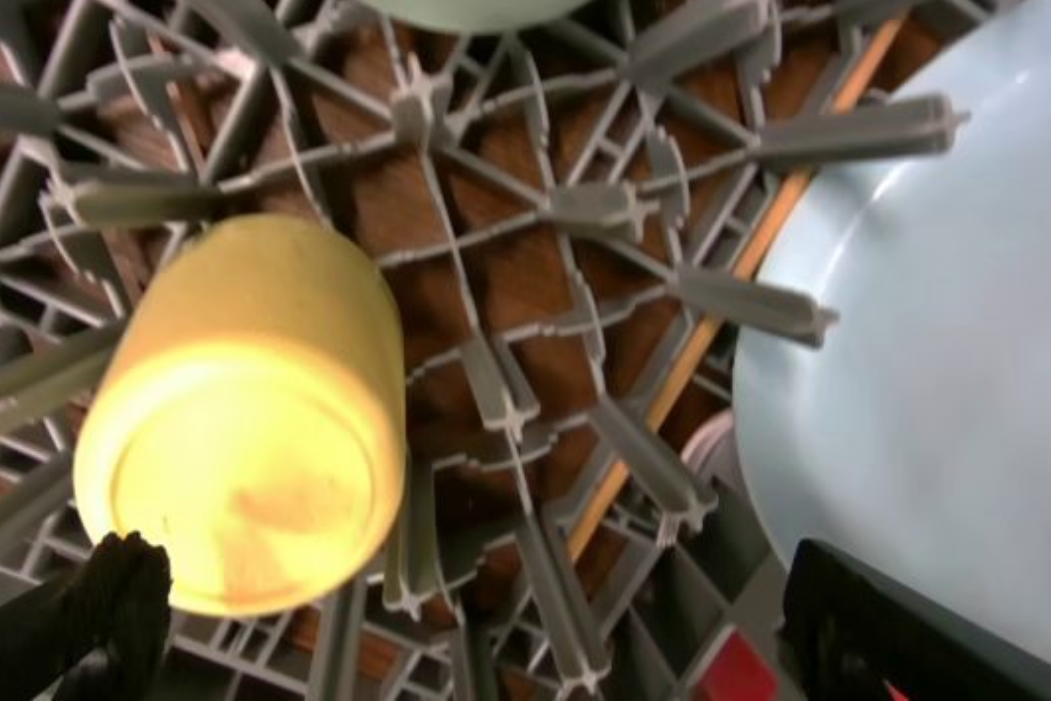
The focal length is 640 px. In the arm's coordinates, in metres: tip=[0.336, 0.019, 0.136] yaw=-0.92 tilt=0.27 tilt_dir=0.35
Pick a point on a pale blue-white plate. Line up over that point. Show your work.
Pale blue-white plate: at (923, 432)
Where the gripper would land: (444, 362)
Gap right in the image ≈ 0.124 m
Gap up in the image ≈ -0.003 m
Image right, in the arm's axes = (cos(yaw), sin(yaw)) = (cos(-0.92), sin(-0.92)) = (0.606, -0.796)
Image up, in the arm's axes = (-sin(yaw), cos(yaw)) = (0.796, 0.606)
Move = gap right × image right + gap up × image up = 0.124 × (0.606, -0.796) + (-0.003) × (0.796, 0.606) = (0.073, -0.101) m
Goal = tip + move = (0.336, 0.019) + (0.073, -0.101) = (0.409, -0.082) m
Distance to move = √(0.073² + (-0.101)²) = 0.125 m
Lined up before moving (within 0.02 m)? 0.125 ≥ 0.02, so no
